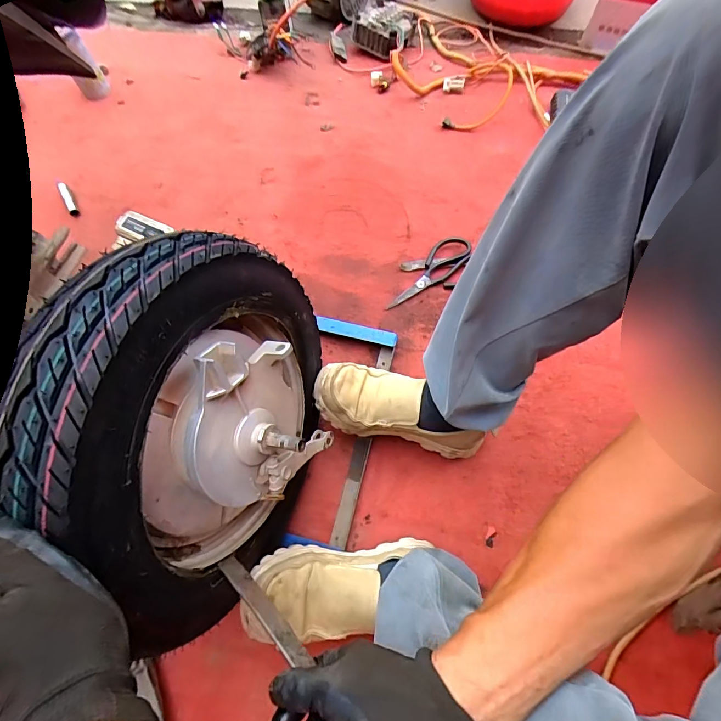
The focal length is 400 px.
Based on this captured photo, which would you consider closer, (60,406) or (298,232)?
(60,406)

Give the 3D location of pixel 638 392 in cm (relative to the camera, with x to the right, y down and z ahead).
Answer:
(45.4, 5.2, 65.4)

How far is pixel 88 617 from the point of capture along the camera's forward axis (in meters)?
0.211

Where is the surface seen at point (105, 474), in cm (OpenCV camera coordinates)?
(-16.8, 7.5, 26.3)

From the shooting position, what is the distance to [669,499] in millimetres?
251

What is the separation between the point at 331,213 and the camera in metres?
0.817

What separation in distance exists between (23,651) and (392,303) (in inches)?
24.74

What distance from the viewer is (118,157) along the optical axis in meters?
0.907

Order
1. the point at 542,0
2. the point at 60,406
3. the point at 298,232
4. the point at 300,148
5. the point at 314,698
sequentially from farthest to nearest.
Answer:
1. the point at 542,0
2. the point at 300,148
3. the point at 298,232
4. the point at 314,698
5. the point at 60,406

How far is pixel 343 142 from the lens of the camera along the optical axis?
0.879 m

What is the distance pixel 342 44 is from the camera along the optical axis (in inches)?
41.82

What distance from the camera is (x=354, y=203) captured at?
0.816m

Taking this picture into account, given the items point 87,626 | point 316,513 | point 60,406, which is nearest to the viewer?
point 87,626

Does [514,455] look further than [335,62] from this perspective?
No

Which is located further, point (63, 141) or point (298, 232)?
point (63, 141)

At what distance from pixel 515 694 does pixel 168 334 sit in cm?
33.2

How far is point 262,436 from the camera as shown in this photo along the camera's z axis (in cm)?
35.4

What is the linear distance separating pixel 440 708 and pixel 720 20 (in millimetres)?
420

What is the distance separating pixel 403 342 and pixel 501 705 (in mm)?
516

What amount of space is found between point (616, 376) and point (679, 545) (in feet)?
1.582

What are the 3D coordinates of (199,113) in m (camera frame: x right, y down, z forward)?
(-0.378, -0.579, 0.938)

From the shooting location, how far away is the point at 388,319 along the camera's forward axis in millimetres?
716

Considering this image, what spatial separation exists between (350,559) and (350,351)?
0.332 metres
